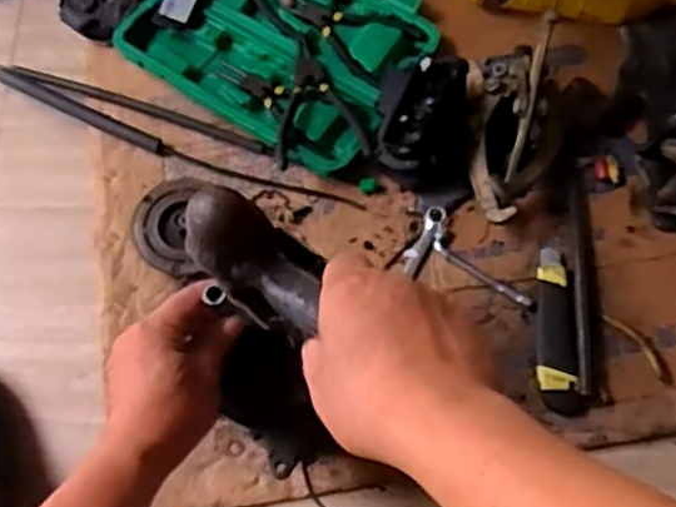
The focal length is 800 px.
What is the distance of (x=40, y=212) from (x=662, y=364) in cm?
64.0

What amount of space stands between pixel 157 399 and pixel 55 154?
1.602 feet

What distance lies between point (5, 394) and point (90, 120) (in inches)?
12.14

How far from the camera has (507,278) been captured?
0.779m

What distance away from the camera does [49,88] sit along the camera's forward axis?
3.003 feet

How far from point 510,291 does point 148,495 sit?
43.5 cm

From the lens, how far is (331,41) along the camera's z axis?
34.93 inches

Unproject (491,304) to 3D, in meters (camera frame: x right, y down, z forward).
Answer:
(0.150, 0.050, 0.771)

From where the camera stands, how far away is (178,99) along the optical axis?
2.877 feet

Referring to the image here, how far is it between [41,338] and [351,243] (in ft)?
1.047

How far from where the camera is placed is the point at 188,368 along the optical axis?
492 millimetres

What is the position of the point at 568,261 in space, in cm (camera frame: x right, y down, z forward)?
(22.6, 0.8, 77.0)

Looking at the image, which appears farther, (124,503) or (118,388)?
(118,388)

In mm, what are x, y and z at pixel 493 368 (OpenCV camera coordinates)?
(149, 110, 748)

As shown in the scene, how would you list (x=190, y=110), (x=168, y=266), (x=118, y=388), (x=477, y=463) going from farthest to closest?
(x=190, y=110)
(x=168, y=266)
(x=118, y=388)
(x=477, y=463)

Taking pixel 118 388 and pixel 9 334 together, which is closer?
pixel 118 388

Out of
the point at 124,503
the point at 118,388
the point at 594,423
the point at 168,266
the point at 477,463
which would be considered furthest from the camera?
the point at 168,266

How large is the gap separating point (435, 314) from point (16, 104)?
707 mm

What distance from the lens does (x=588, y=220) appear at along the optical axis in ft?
2.599

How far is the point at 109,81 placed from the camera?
90.7 cm

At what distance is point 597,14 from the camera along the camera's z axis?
2.773ft

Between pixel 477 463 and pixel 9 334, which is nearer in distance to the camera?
pixel 477 463

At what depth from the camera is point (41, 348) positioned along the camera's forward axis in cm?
79.1
